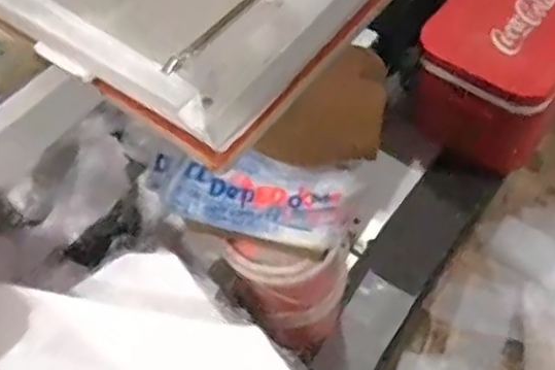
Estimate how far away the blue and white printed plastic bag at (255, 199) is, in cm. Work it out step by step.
Edges: (146, 179), (359, 202)
Actual span: about 35.6 cm
Apparent span = sqrt((359 - 146)^2 + (202 - 179)^2) = 214 px
Focal length: about 650 px
Distance = focal length * actual span / apparent span = 650 * 35.6 / 214 = 108.1 cm
